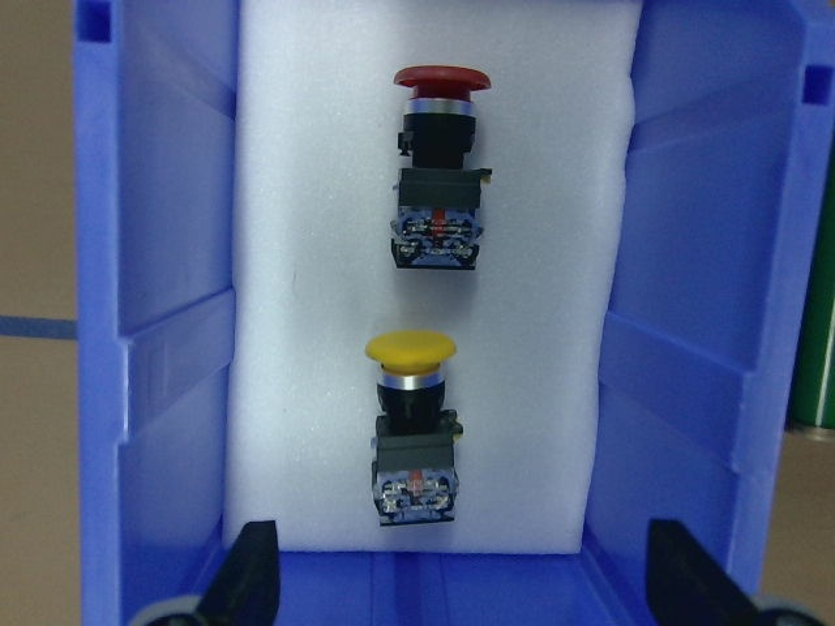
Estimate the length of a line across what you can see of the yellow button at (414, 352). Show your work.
Actual span ≈ 3.7 cm
Edges: (365, 352), (454, 352)
Span in the image = 454 − 365 = 89 px
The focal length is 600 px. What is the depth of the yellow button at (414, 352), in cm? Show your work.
Distance = focal length × actual span ÷ span in the image = 600 × 3.7 ÷ 89 = 24.9 cm
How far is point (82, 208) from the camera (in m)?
0.158
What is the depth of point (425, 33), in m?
0.255
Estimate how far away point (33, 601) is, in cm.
31.5
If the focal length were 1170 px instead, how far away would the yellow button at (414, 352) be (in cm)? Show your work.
Distance = focal length × actual span ÷ span in the image = 1170 × 3.7 ÷ 89 = 48.6 cm
